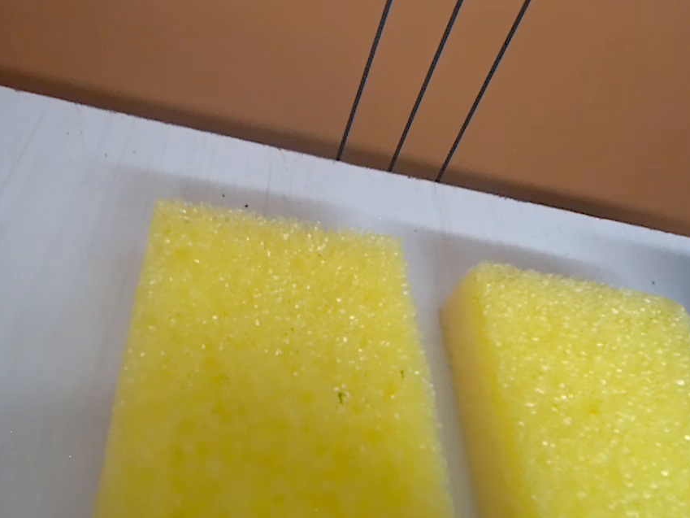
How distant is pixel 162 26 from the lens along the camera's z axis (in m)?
0.327

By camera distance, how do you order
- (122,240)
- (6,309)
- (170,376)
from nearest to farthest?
(170,376)
(6,309)
(122,240)

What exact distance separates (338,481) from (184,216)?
0.244 feet

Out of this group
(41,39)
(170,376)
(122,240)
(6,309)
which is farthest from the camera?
(41,39)

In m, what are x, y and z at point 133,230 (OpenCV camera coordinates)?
(-0.064, -0.008, 0.160)

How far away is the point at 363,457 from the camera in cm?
10.9

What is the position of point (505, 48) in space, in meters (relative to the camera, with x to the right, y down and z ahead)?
(0.090, -0.113, 0.348)

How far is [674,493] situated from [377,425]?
0.069 metres

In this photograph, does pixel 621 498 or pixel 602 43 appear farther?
pixel 602 43

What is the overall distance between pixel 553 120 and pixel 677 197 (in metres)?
0.116

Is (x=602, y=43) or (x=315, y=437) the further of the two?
(x=602, y=43)

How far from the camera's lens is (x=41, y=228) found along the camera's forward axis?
0.150m

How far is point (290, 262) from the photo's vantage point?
0.140 m

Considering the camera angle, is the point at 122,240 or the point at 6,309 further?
the point at 122,240

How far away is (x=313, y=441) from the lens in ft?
0.354

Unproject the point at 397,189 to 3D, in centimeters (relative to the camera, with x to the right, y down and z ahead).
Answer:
(1.8, -2.3, 21.2)

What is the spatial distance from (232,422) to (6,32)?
1.067ft

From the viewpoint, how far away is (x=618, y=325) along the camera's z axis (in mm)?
161

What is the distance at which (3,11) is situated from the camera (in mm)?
315

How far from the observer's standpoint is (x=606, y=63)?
35.5 cm

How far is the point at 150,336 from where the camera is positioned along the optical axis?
0.371 feet

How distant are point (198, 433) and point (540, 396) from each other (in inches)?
3.22

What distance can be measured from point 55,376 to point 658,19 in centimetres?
35.4
